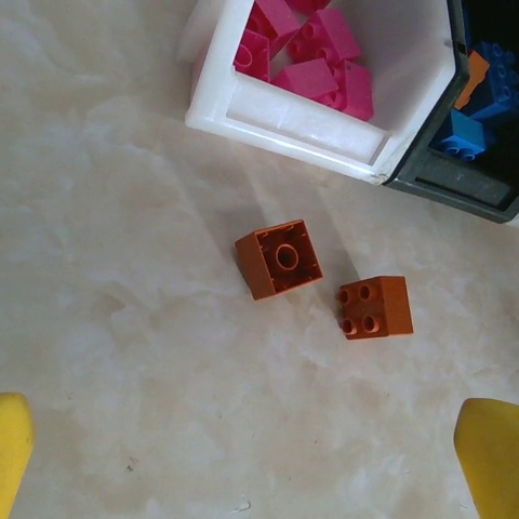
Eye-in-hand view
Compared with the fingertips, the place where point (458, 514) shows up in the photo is lower.
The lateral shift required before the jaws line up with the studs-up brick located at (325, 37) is 4.6 centimeters to the right.
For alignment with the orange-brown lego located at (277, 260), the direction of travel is right.
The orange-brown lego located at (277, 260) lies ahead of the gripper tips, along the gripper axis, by 11.4 centimeters.
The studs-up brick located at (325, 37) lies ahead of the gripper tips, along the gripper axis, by 20.4 centimeters.
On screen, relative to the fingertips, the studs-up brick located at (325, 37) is higher.
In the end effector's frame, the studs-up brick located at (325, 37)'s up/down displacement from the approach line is 8.2 centimeters up.
